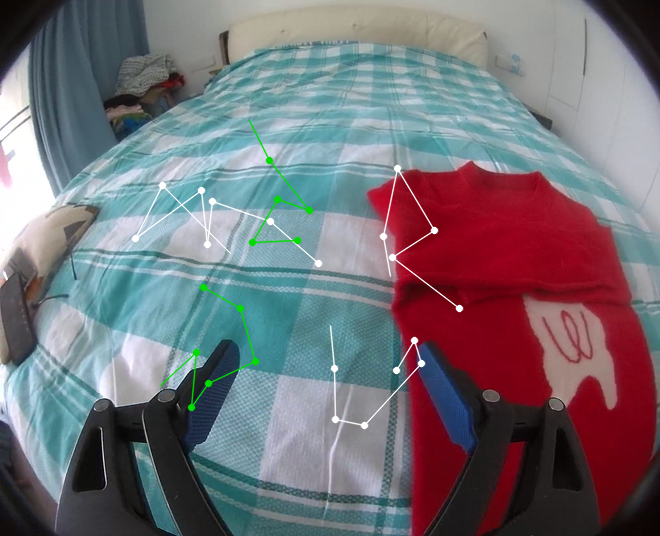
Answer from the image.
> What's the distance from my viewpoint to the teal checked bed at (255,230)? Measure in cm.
25.6 centimetres or so.
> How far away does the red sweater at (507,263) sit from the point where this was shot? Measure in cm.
It's about 19.4 centimetres away.
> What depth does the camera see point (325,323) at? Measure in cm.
The camera is 18.8 centimetres from point (325,323).
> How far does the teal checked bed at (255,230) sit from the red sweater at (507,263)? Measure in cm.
Around 25.2 centimetres, point to point.
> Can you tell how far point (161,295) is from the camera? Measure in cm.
Looks like 21.1 centimetres.
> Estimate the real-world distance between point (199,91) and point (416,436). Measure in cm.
Around 231.9 centimetres, point to point.
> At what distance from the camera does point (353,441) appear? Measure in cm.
Depth: 13.0 centimetres.
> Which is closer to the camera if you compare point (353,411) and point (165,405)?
Point (165,405) is closest.
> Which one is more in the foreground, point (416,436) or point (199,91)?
Closer: point (416,436)
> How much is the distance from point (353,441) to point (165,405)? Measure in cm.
I'd say 11.3 centimetres.
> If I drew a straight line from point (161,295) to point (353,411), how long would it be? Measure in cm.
Somewhere around 20.2 centimetres.
